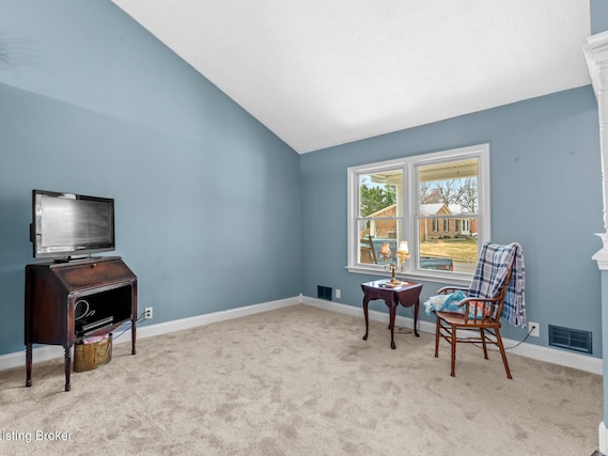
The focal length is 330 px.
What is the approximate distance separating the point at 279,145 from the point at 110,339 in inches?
132

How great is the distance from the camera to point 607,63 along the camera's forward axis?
5.85 ft

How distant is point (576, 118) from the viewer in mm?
2896

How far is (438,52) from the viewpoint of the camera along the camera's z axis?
9.62 feet

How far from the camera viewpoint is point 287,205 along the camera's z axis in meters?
5.10

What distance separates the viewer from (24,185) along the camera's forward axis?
2808 millimetres

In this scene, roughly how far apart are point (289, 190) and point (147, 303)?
257cm

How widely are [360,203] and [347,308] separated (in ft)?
4.78

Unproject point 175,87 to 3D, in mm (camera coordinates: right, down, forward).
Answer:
(-1506, -1652, 3828)

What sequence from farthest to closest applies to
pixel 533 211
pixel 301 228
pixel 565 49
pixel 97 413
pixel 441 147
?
1. pixel 301 228
2. pixel 441 147
3. pixel 533 211
4. pixel 565 49
5. pixel 97 413

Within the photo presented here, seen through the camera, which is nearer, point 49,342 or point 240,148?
point 49,342

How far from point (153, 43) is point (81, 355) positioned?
3.27m

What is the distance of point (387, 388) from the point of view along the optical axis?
95.7 inches

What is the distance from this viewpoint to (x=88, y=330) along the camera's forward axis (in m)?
2.53

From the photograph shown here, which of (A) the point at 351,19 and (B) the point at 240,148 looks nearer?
(A) the point at 351,19

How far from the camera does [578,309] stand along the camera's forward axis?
2887 millimetres

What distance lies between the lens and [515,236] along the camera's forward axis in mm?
3211

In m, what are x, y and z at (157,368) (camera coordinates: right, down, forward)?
(-1.23, 1.18, 2.73)

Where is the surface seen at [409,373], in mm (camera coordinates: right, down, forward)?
(845, 1166, 2685)

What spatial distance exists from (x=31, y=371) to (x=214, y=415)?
61.6 inches

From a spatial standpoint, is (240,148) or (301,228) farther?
(301,228)

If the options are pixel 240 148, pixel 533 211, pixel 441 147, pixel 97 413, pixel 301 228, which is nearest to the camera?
pixel 97 413

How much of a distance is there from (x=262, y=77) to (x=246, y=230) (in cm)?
194
